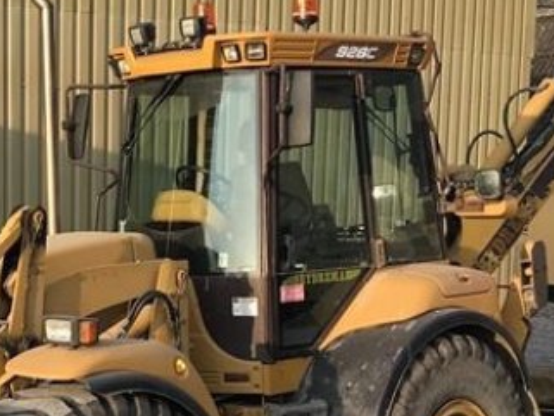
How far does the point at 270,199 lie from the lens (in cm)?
587

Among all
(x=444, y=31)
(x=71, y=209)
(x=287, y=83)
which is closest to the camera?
(x=287, y=83)

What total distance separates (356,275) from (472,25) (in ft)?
22.9

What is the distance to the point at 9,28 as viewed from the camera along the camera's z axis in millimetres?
9260

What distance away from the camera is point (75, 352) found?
188 inches

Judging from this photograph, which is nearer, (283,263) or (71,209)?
(283,263)

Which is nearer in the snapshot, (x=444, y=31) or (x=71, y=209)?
(x=71, y=209)

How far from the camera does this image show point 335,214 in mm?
6298

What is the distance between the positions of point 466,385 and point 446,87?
6.62 m

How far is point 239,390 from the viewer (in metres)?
5.92

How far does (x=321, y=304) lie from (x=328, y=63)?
42.5 inches

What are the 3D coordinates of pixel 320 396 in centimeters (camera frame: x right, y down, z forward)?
(19, 83, 602)

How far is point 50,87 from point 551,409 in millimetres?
5752

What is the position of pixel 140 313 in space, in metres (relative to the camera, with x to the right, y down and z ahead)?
(-0.56, 0.43, 5.60)

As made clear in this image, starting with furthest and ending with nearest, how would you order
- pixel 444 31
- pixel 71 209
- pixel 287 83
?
pixel 444 31 → pixel 71 209 → pixel 287 83

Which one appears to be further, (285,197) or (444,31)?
(444,31)

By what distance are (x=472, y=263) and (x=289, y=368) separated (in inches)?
67.7

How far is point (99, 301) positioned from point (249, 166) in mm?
893

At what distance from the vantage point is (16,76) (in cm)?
932

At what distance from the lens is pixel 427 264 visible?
6.68m

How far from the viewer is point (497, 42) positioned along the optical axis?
13.2 m

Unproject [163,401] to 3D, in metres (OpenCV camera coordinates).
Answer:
(-0.41, 0.71, 4.93)

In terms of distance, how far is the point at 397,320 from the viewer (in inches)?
245
